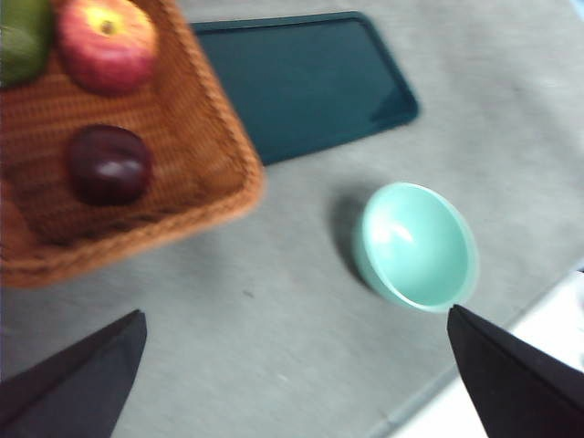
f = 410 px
Question: If you spun the picture half a turn, which of the dark maroon plum or the green fruit @ <25, 18> would sit lower in the frame? Return JSON.
Answer: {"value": "the green fruit"}

Question: Going from the bottom of the image toward the top, which do you get to later: the dark maroon plum or the green fruit @ <25, 18>? Return JSON.
Answer: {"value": "the green fruit"}

Question: Coming at the green fruit @ <25, 18> from the side nearest the gripper: is that from the right or left in the image? Return JSON.
Answer: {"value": "right"}

